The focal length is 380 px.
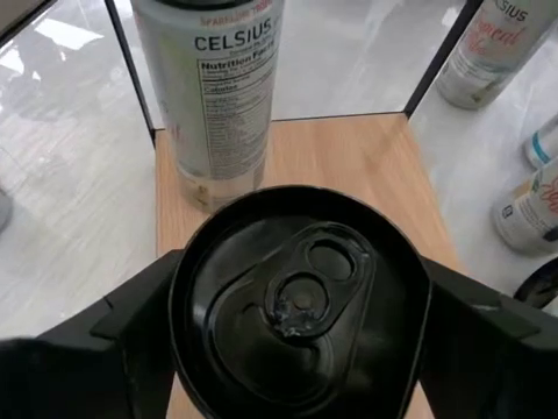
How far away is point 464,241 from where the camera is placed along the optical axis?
31.1cm

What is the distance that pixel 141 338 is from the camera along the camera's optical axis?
6.6 cm

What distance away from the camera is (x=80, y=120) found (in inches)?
12.89

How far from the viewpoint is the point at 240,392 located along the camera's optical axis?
7.5cm

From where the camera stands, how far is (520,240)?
29.7cm

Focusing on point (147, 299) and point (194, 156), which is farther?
point (194, 156)

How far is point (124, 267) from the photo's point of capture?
274 mm

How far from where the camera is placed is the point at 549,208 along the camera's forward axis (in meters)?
0.266

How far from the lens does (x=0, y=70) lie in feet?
1.130

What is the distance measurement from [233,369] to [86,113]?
0.328 m

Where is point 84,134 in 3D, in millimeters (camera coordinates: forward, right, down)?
(321, -174, -67)

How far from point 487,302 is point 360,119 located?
238 mm

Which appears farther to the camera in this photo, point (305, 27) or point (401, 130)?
point (305, 27)

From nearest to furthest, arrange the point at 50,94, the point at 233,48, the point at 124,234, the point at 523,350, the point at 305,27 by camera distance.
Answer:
the point at 523,350
the point at 233,48
the point at 124,234
the point at 50,94
the point at 305,27

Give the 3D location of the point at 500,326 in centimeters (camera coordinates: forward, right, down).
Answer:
(6.6, 3.7, 2.0)

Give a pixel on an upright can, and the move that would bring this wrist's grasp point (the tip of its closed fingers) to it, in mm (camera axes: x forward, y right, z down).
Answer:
(297,299), offset (-33, 1, 0)

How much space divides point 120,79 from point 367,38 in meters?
0.258

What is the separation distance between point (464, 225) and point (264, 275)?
0.921ft
